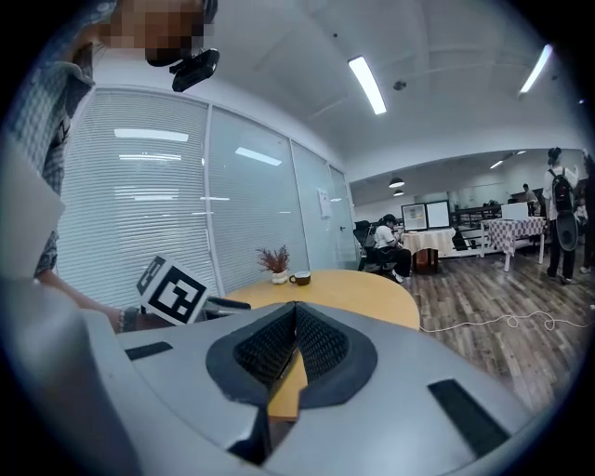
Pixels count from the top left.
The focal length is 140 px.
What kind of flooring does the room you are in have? Wood-look planks
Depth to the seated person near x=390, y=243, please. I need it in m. Somewhere near 1.9 m.
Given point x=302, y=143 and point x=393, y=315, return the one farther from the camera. Point x=302, y=143, by depth.
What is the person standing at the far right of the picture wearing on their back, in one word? Backpack
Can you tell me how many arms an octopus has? An octopus has eight arms.
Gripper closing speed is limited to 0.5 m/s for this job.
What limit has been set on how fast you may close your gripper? My gripper closing speed is limited to 0.5 m/s.
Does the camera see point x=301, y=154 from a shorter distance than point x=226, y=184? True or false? False.
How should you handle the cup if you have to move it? Keep it upright and grip gently
